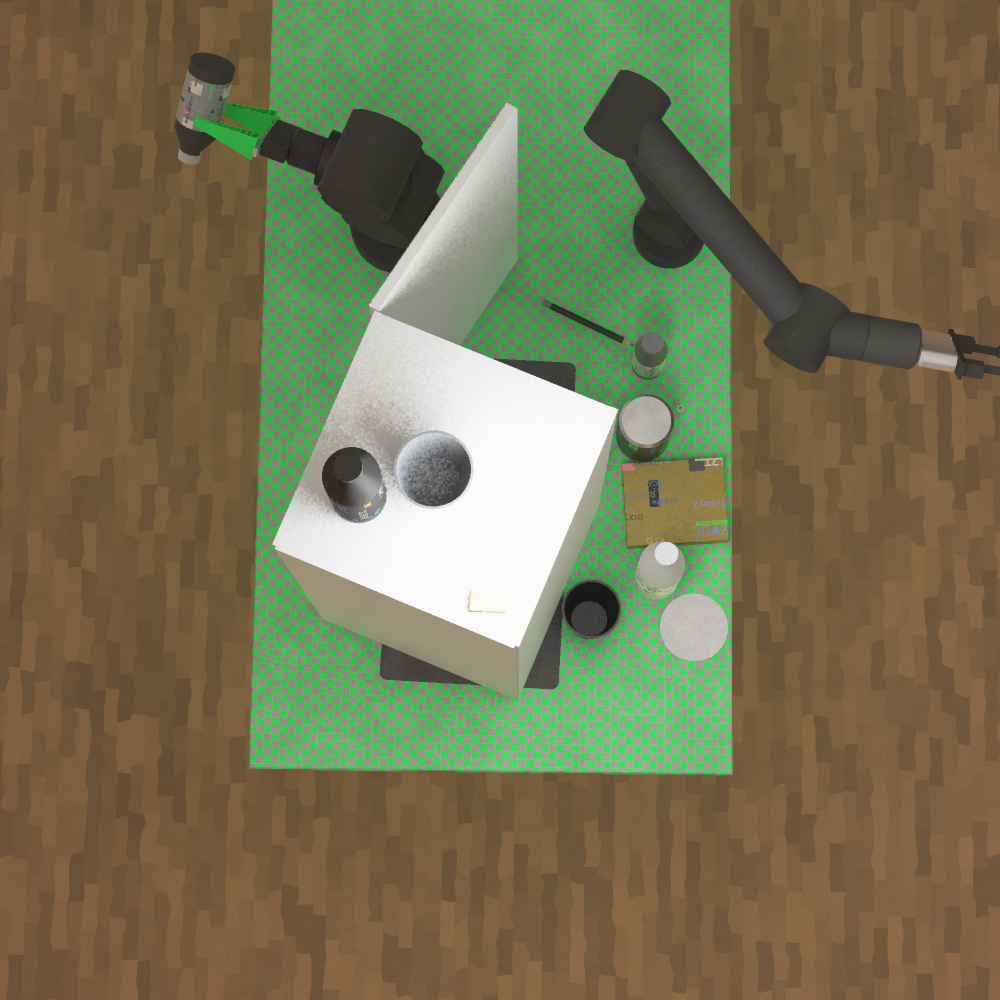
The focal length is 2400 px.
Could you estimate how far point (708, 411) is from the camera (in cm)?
332.8

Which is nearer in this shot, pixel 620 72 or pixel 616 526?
pixel 620 72

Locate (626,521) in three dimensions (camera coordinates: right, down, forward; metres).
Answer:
(0.173, 0.029, 3.275)

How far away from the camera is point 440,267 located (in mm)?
2867

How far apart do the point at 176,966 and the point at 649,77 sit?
1.70 m

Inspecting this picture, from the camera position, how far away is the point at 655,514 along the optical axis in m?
3.28

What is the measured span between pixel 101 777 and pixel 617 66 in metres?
1.54

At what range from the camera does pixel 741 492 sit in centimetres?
416.5

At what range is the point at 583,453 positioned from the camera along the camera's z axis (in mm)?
2655

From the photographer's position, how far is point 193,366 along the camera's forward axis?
4210mm

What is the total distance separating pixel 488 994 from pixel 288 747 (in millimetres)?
953

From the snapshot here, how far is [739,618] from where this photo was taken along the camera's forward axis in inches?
162.51

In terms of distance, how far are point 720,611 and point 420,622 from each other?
0.64 meters

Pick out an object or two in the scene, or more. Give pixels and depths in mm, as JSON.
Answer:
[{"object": "block", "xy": [487, 601], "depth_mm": 2616}, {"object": "pen", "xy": [585, 322], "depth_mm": 3342}]

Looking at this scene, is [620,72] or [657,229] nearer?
[620,72]

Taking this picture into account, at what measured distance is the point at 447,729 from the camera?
3.26m

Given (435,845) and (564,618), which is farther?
(435,845)

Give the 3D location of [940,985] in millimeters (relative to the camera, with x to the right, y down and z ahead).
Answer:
(739, 814, 4022)
